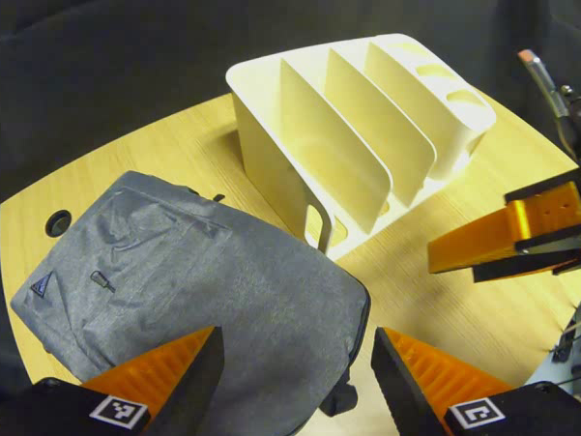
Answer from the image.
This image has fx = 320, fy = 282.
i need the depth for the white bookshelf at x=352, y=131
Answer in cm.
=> Around 33.6 centimeters.
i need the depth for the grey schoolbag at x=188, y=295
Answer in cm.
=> Around 32.2 centimeters.
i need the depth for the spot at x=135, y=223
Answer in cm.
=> Around 38.1 centimeters.
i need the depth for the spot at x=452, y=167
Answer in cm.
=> Around 46.3 centimeters.
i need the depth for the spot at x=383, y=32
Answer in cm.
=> Around 60.0 centimeters.
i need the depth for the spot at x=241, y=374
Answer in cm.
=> Around 26.5 centimeters.
